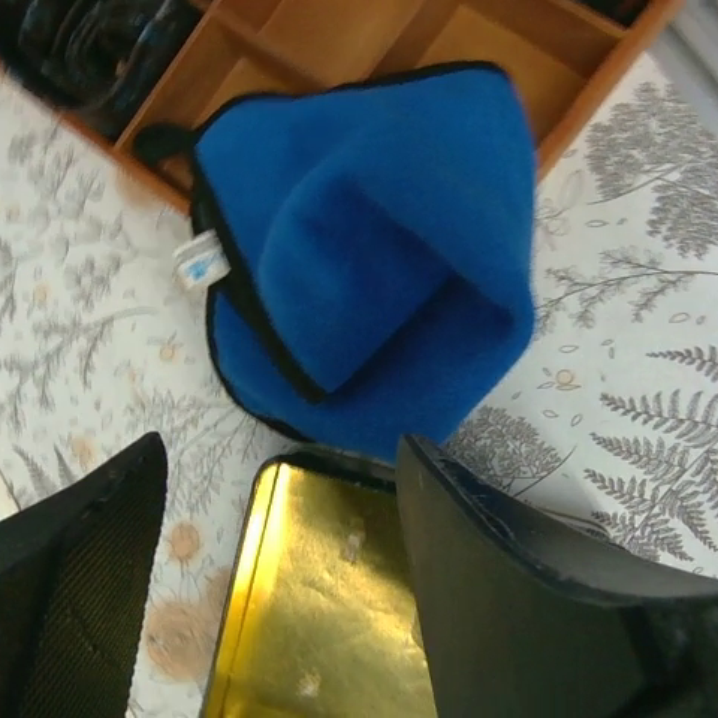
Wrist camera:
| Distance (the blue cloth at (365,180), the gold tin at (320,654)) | 25 centimetres |
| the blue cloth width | 13 centimetres |
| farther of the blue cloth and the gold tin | The gold tin |
